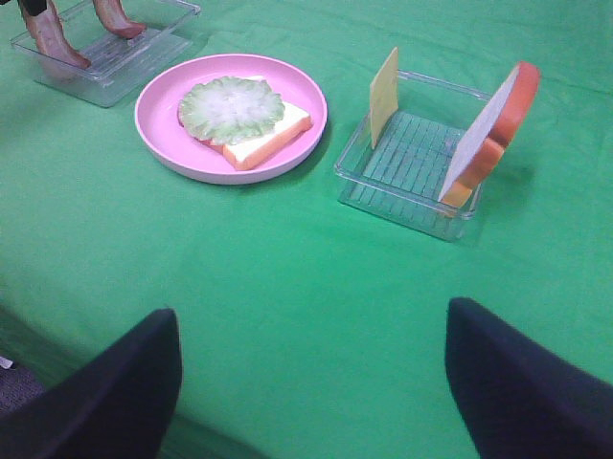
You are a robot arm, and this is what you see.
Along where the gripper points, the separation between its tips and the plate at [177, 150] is 395mm.
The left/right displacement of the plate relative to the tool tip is 128mm to the left.
